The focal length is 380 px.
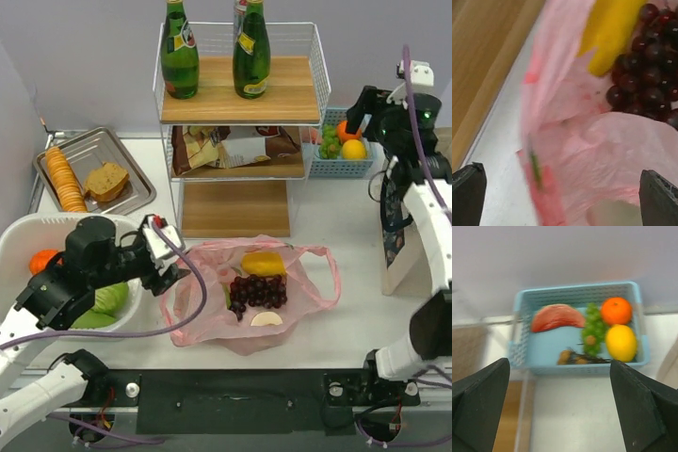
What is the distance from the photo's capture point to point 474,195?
0.137m

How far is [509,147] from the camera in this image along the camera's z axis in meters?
0.430

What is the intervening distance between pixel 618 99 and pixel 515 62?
0.149 metres

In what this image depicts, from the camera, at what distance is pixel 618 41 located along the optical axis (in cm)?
39.2

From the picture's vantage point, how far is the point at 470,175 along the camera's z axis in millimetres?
131

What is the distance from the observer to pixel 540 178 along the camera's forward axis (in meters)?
0.178

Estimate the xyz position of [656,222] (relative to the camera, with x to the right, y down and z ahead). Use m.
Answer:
(0.028, 0.034, 0.116)

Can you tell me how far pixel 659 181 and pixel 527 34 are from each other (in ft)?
1.213

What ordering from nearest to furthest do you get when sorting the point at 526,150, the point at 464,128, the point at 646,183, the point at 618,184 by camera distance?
1. the point at 646,183
2. the point at 526,150
3. the point at 618,184
4. the point at 464,128

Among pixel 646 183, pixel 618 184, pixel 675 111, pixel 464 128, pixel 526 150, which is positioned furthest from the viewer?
pixel 464 128

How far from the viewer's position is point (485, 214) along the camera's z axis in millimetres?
411

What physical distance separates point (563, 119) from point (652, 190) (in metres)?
0.089

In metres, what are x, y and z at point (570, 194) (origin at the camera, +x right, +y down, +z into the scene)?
(0.003, 0.044, 0.202)

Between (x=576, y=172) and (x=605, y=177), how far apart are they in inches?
0.77

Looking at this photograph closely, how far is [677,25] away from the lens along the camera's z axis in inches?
14.70

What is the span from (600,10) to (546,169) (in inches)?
10.17

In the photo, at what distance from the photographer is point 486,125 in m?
0.446

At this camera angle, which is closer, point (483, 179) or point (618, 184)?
point (483, 179)

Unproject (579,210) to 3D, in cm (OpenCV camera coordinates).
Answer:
(0.8, 5.3, 20.5)

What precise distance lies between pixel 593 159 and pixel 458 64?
0.312 metres

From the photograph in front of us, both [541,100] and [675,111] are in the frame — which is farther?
[675,111]

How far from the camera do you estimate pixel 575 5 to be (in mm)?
184

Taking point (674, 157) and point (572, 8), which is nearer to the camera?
point (572, 8)
